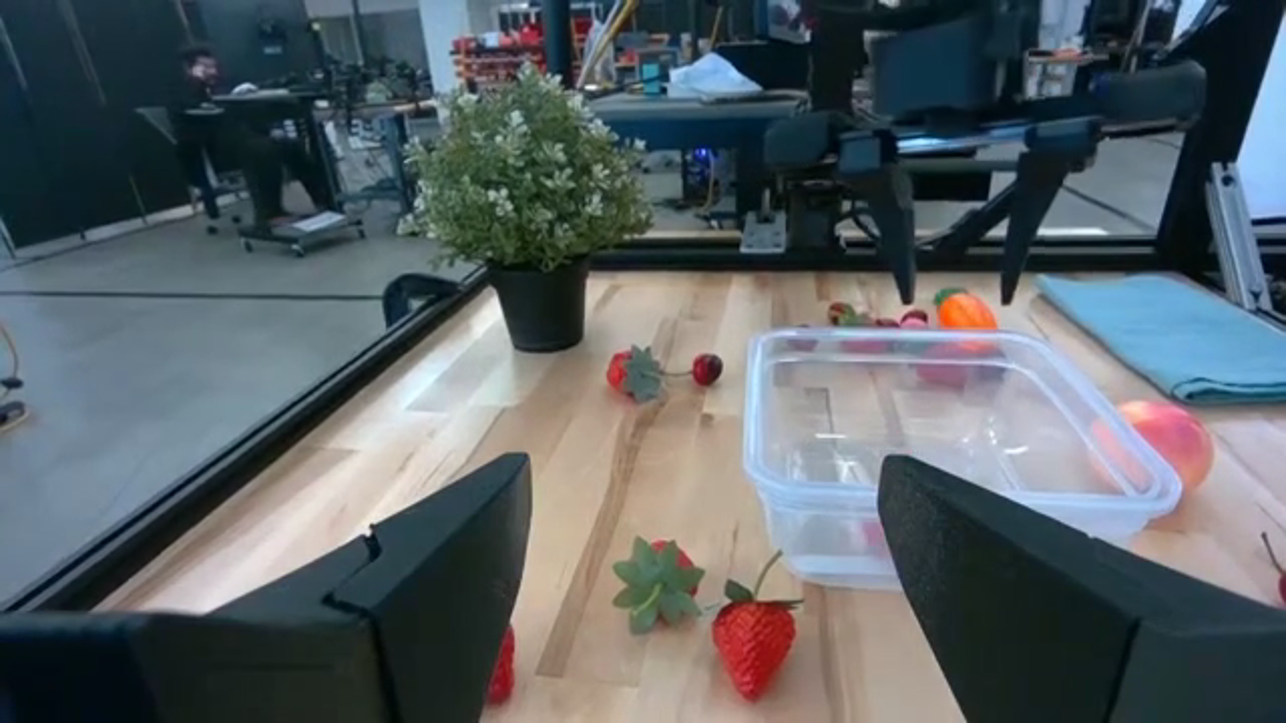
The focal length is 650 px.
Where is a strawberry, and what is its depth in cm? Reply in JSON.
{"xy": [752, 629], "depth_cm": 25.5}
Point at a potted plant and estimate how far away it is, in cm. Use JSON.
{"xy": [533, 199], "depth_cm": 47.0}
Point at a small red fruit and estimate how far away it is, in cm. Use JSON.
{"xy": [708, 364], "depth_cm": 47.7}
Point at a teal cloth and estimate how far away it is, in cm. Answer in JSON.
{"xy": [1208, 352], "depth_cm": 45.4}
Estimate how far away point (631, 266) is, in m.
0.72
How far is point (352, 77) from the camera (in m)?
3.45
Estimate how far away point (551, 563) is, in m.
0.33
